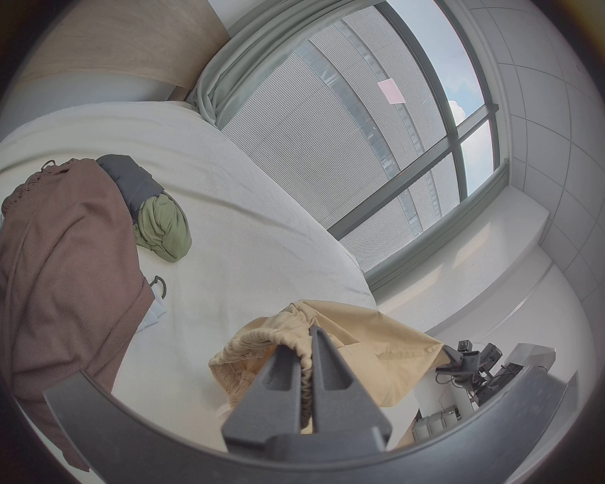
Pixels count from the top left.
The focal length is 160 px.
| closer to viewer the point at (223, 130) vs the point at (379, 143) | the point at (223, 130) |
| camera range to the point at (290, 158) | 45.1 in |
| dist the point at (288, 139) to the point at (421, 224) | 65.7 in |
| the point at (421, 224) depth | 64.2 in |
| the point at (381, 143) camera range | 45.6 in |
